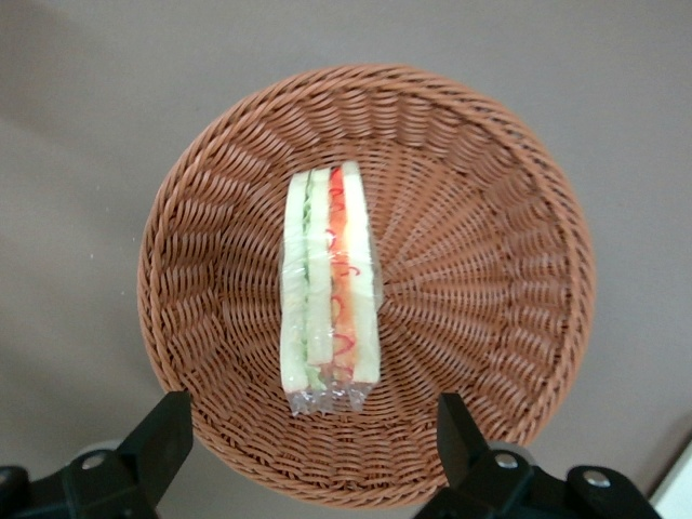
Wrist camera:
fingertip-to-sandwich lateral offset	Right by 0.3 centimeters
the basket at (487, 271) distance (gripper tips)	18.6 centimeters
the sandwich ahead of fingertips along the gripper's pointing direction	6.6 centimeters
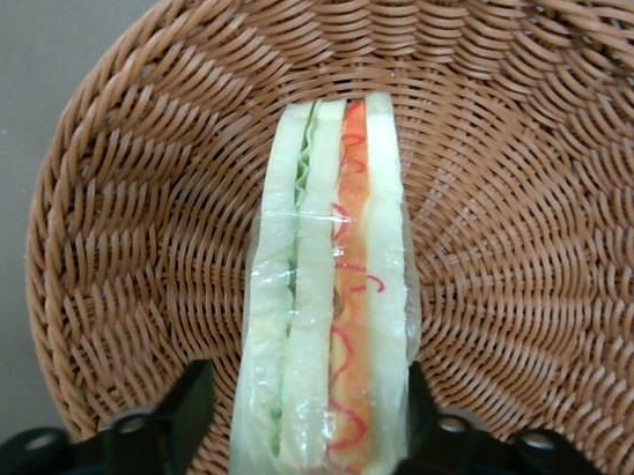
fingertip-to-basket at (547, 240) lateral offset	Right by 11.0 centimeters
the sandwich at (327, 298) distance (gripper tips)	4.3 centimeters
the basket at (547, 240) ahead of fingertips along the gripper's pointing direction	5.5 centimeters
